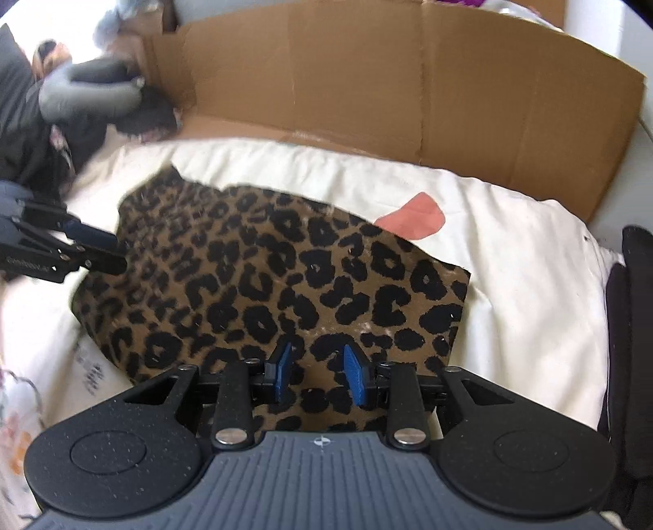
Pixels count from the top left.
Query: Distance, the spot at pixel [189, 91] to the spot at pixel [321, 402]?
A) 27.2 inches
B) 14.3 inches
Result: A)
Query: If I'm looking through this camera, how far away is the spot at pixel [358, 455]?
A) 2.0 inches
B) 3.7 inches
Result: A)
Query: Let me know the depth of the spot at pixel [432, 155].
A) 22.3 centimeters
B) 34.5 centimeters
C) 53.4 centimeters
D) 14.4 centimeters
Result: B)
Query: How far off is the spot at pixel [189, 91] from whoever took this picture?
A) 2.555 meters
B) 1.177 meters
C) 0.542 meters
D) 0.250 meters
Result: C)
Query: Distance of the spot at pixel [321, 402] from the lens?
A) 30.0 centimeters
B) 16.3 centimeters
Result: B)
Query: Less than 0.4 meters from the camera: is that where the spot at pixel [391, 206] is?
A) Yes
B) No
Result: A)
